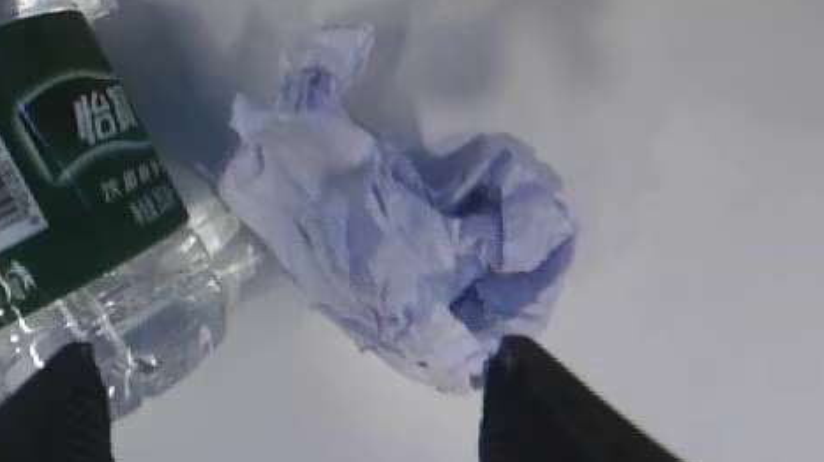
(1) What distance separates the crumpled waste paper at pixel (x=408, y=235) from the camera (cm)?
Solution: 16.2 cm
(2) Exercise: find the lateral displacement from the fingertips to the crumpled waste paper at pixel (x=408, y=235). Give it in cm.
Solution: right: 2.3 cm
